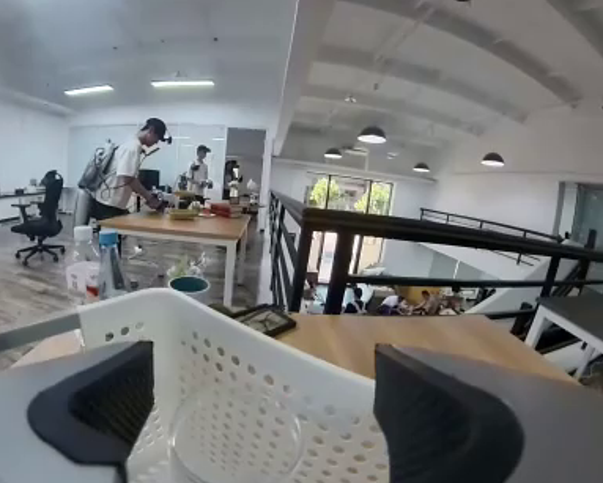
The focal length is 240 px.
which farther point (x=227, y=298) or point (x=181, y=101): Point (x=181, y=101).
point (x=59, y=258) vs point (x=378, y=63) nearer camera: Point (x=59, y=258).
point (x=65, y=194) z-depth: 4.64 meters.
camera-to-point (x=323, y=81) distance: 4.53 meters.
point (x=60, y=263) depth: 2.21 meters.
